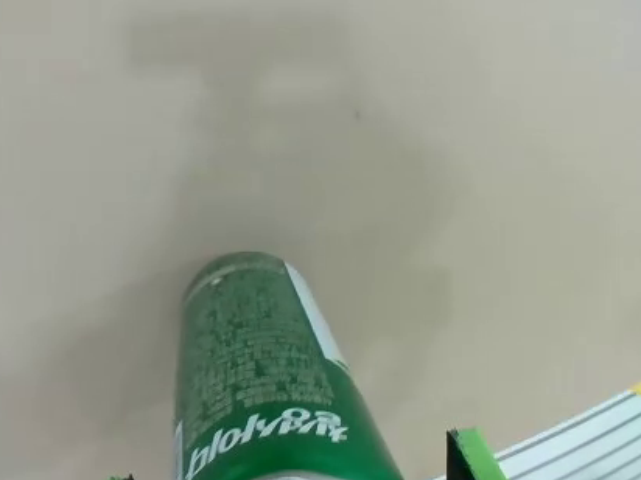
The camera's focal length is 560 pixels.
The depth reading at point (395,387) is 27.1 cm.
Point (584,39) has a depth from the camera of 24.2 cm.
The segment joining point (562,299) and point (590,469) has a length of 35.3 cm.
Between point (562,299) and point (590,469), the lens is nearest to point (562,299).
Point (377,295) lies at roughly 25.4 cm from the camera.
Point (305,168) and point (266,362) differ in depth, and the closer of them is point (266,362).
